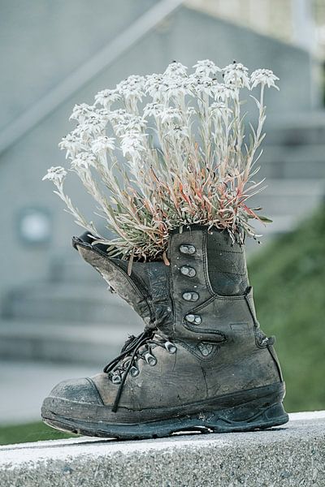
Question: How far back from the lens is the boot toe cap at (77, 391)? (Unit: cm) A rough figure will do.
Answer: 171 cm

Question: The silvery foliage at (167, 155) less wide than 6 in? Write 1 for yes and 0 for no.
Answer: 0

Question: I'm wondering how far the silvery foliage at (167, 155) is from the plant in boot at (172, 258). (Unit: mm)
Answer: 129 mm

